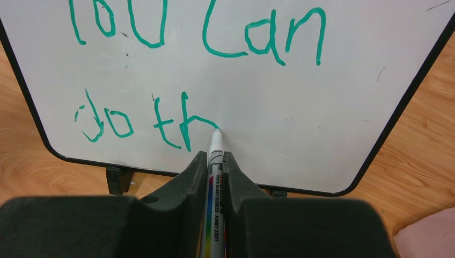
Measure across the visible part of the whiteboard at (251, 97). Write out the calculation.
Physical size ≈ 32.0 cm
Opposite edges: (26, 97), (402, 97)
Size in pixels = 402 − 26 = 376 px
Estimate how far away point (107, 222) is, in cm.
3.2
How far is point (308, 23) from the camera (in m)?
0.157
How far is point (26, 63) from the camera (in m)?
0.186
